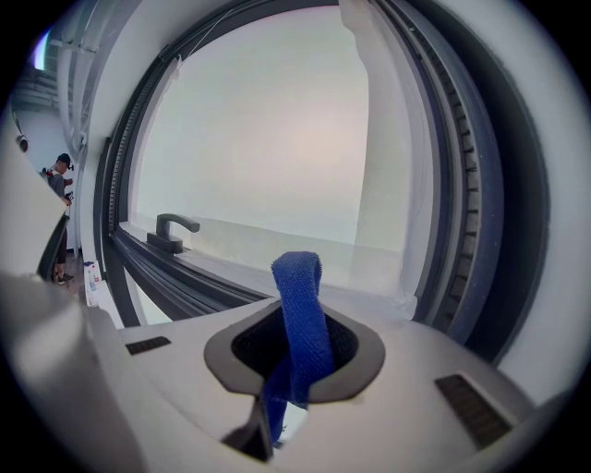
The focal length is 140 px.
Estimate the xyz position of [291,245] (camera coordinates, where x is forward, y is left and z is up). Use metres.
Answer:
(0.163, 0.007, -0.015)

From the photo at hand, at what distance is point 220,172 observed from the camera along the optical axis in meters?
0.185

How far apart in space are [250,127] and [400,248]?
0.805 feet

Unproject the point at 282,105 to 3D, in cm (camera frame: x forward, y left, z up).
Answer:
(15.2, 2.1, 17.5)

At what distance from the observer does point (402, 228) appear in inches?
4.75

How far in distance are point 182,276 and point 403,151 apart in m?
0.289

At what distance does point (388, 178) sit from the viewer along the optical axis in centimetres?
12.2

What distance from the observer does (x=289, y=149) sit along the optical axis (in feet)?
0.505

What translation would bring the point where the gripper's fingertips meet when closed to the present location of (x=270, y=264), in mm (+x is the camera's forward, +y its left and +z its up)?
(67, 28, 12)

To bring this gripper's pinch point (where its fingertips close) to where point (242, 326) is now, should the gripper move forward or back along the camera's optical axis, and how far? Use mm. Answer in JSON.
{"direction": "back", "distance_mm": 43}

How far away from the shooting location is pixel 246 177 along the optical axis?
0.173 metres

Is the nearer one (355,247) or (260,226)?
(355,247)

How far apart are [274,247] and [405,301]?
15.2cm

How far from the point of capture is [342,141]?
0.136 meters

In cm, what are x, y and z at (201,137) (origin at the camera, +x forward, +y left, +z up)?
(19.5, 17.6, 17.5)

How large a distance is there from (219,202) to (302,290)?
7.20 inches

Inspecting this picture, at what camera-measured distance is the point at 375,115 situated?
11.6cm

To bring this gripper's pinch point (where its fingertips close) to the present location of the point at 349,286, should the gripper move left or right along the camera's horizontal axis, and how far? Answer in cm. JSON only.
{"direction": "right", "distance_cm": 6.5}

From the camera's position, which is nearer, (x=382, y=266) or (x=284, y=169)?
(x=382, y=266)

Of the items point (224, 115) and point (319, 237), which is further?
point (224, 115)

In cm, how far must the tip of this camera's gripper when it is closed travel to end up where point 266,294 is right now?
3.5

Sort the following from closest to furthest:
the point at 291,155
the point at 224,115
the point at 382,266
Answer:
the point at 382,266, the point at 291,155, the point at 224,115

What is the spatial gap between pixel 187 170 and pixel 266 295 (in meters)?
0.262

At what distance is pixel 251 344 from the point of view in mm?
63

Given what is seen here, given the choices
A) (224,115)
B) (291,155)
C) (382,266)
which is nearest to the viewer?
(382,266)

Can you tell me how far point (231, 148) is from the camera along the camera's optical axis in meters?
0.177

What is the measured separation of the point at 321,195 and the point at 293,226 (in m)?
0.048
